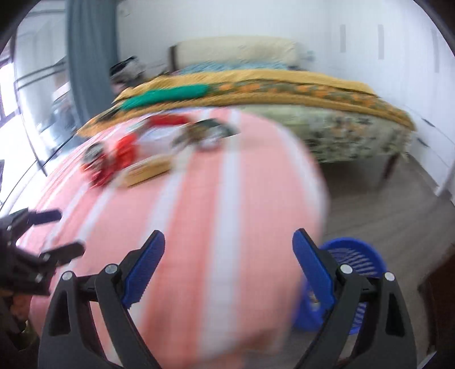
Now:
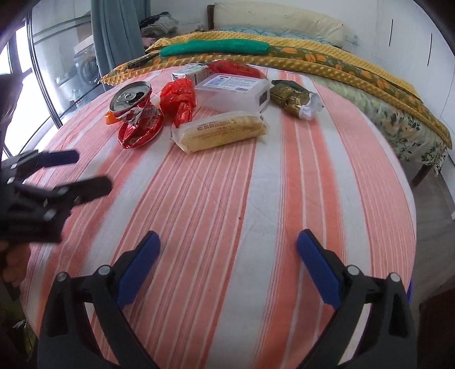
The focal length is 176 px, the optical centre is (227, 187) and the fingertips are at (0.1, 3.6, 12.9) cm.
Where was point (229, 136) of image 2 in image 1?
[149, 173]
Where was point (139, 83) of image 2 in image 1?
[99, 143]
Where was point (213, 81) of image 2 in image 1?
[149, 133]
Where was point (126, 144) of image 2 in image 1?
[94, 184]
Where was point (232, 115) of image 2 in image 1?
[152, 158]
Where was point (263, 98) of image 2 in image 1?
[178, 141]
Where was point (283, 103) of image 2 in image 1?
[198, 140]
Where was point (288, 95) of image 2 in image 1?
[199, 134]
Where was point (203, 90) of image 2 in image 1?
[140, 143]
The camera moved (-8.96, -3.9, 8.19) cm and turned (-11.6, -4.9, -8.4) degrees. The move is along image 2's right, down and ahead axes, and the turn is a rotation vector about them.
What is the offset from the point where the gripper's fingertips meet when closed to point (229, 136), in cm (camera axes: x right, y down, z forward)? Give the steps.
Same point in image 1: (149, 173)
Lens distortion: too large to triangulate
Depth by eye ≈ 16.3 cm
Right of the camera ≈ 0.2 cm
Down from the camera ≈ -4.9 cm
Offset = (right, down, depth) − fingertips = (0.2, -4.9, 16.3) − (0.1, 3.6, 12.9) = (0.1, -8.5, 3.4) cm
Between the fingers? no
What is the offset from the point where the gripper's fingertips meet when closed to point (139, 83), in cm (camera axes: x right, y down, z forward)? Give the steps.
Same point in image 1: (99, 143)
Lens distortion: too large to triangulate
Depth by eye ≈ 16.4 cm
Right of the camera ≈ -10.6 cm
Down from the camera ≈ -12.5 cm
Offset = (right, down, depth) − fingertips = (-10.6, -12.5, 16.4) − (0.1, 3.6, 12.9) = (-10.7, -16.1, 3.5) cm
Between the fingers? no
